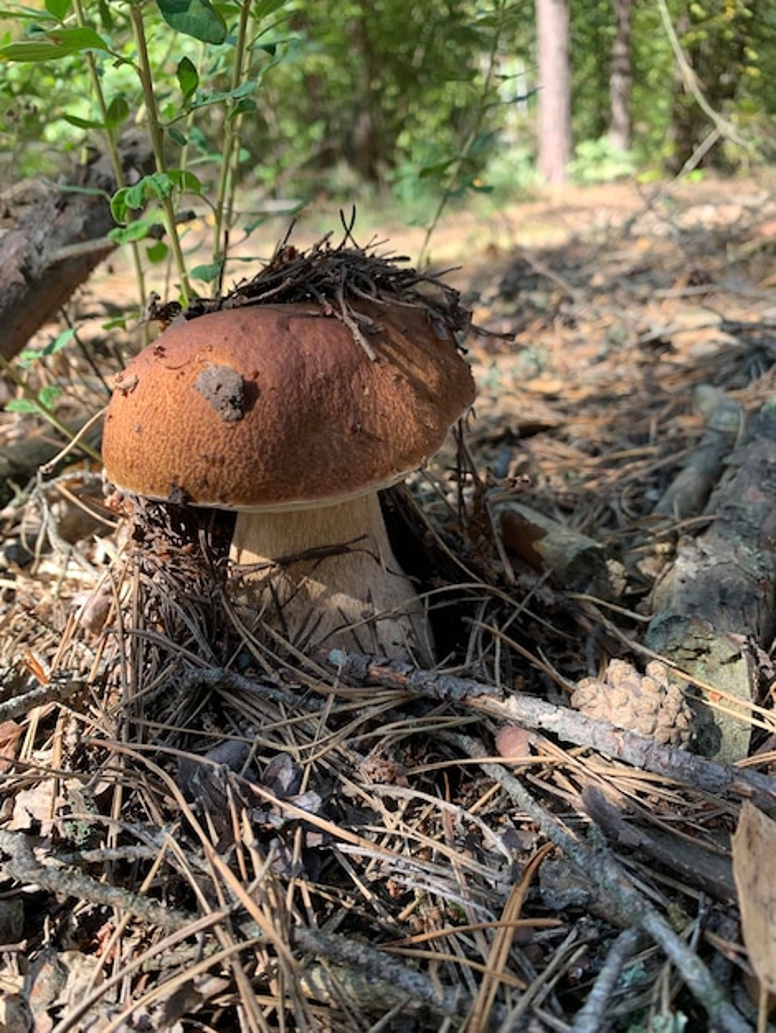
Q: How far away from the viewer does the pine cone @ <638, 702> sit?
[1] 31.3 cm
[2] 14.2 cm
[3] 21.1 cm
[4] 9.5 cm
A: 1
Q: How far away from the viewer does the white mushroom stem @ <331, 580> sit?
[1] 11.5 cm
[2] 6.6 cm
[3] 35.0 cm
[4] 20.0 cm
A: 3
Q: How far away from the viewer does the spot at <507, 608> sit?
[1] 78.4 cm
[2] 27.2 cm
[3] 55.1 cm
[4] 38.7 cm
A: 4
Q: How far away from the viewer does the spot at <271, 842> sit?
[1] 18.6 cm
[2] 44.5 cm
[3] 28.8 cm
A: 3
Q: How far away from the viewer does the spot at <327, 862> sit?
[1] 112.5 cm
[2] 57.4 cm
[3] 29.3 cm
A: 3
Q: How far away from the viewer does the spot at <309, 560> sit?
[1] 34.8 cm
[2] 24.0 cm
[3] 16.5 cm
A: 1
